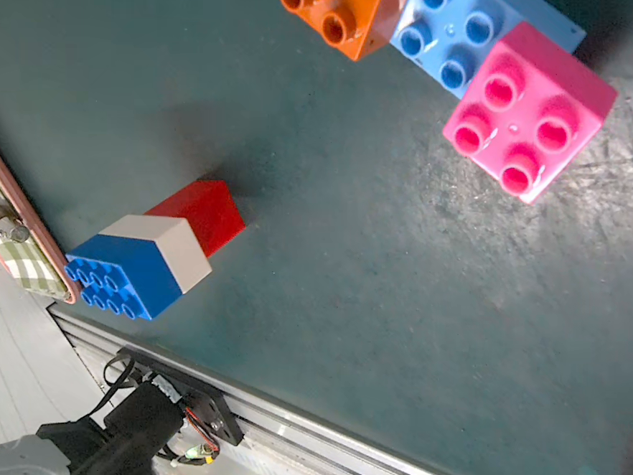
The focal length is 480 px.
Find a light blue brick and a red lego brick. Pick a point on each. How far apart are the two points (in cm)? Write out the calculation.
Light blue brick: pixel (466, 4), depth ≈ 14.0 cm
Red lego brick: pixel (203, 201), depth ≈ 27.8 cm
Gap across the image ≈ 13.6 cm
Depth gap = 27.8 − 14.0 = 13.8 cm
Total distance = √(gap across the image² + depth gap²) = √(13.6² + 13.8²) = 19.4 cm
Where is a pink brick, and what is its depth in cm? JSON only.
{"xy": [533, 109], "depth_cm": 12.3}
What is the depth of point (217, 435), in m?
0.497
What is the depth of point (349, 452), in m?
0.365
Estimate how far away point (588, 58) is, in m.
0.147
